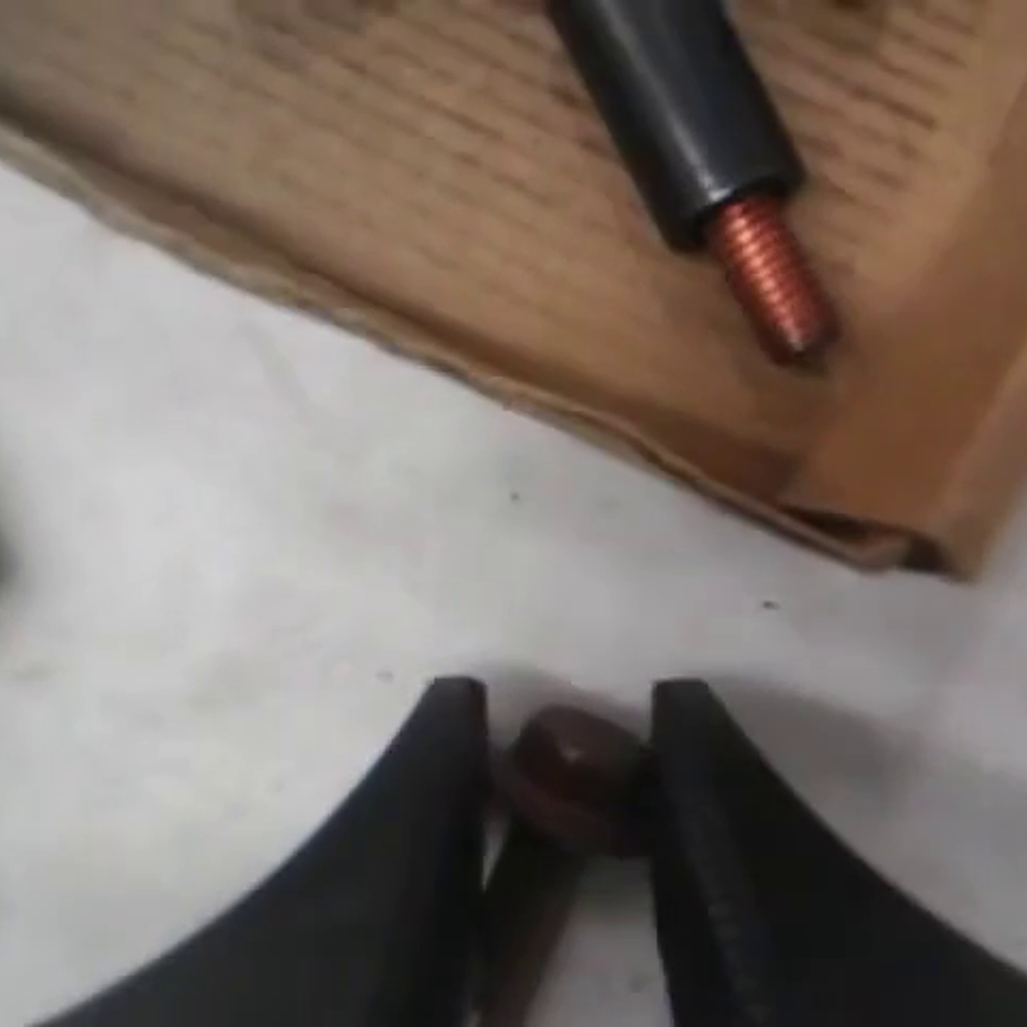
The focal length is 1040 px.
- real length of the copper bolt at column 769, row 272? Measure in mm.
- Best guess, 20 millimetres.
- Quick one: depth of the copper bolt at column 769, row 272? Measure in mm.
- Roughly 123 millimetres from the viewpoint.
